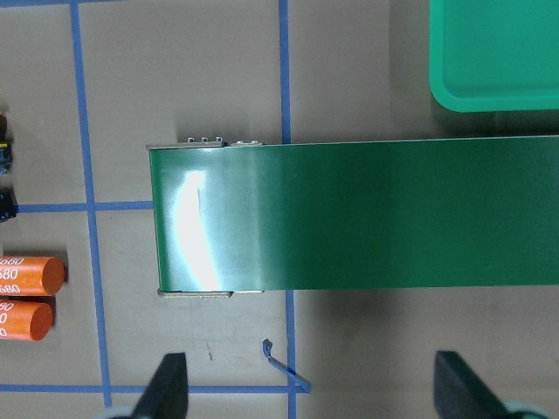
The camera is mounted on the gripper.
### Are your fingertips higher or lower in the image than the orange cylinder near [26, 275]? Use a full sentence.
The fingertips are lower in the image.

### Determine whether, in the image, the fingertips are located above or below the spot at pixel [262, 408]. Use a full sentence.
The fingertips appear above the spot at pixel [262, 408] in the image.

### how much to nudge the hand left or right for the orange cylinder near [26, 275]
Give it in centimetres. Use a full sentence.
Lining my fingers up with the orange cylinder near [26, 275] takes a sideways move of 30.6cm to the left.

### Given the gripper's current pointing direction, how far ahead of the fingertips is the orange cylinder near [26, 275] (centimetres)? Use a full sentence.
The axial distance from the jaws to the orange cylinder near [26, 275] is 30.0cm.

